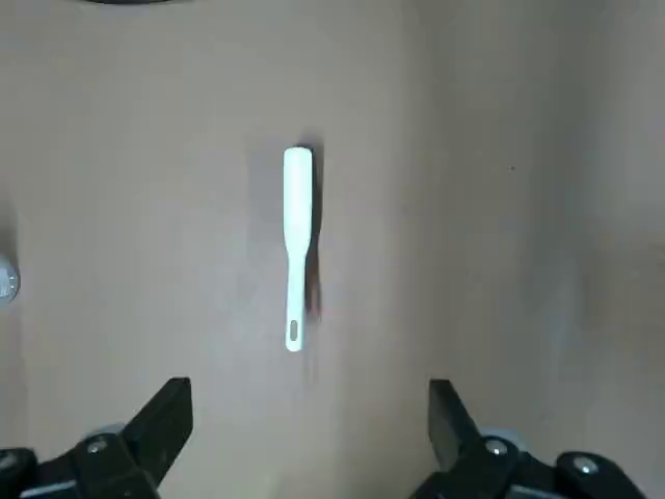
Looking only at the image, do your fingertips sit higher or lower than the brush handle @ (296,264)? Lower.
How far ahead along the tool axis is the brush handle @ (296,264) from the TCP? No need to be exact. 0.41 m.
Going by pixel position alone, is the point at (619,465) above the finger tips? No.
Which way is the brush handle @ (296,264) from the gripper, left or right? Left.
